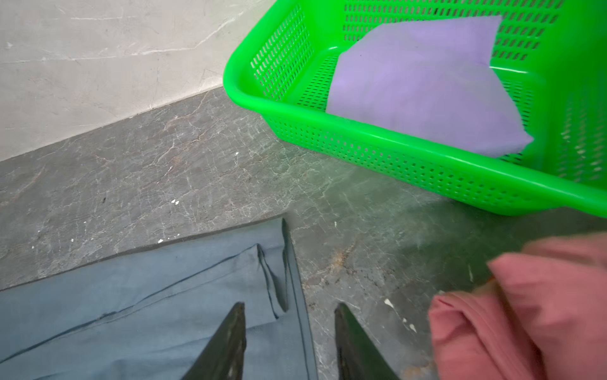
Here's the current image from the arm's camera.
**To remove the part of the salmon-pink t-shirt located at (525, 313) from the shot by discarding one half, right or left, which half goes?**
right

**To push the salmon-pink t-shirt located at (525, 313) off the nearer of the photo's left and right edges, which side of it do I poke, left or right?**
left

